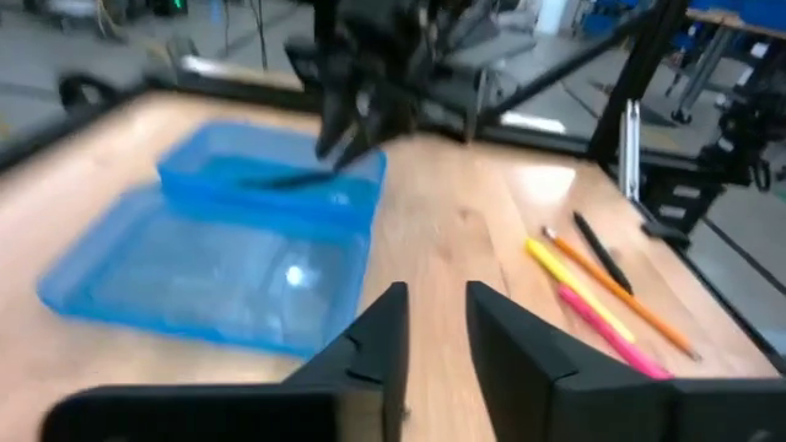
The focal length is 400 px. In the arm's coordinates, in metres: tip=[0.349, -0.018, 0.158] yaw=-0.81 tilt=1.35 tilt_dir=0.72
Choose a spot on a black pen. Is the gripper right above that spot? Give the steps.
Black pen: pixel (296, 179)
Spot straight below the gripper: below the image
Error right in the image ~ -0.101 m
Error up in the image ~ 0.322 m
Image right, in the arm's axes = (cos(yaw), sin(yaw)) = (cos(-0.81), sin(-0.81)) = (0.689, -0.724)
Image up, in the arm's axes = (-sin(yaw), cos(yaw)) = (0.724, 0.689)
Move = error right * image right + error up * image up = -0.101 * (0.689, -0.724) + 0.322 * (0.724, 0.689) = (0.164, 0.295) m
Target = tip + move = (0.349, -0.018) + (0.164, 0.295) = (0.513, 0.277) m
Distance to move = sqrt(0.164**2 + 0.295**2) = 0.338 m
Lined up (within 0.02 m)? 0.338 >= 0.02, so no
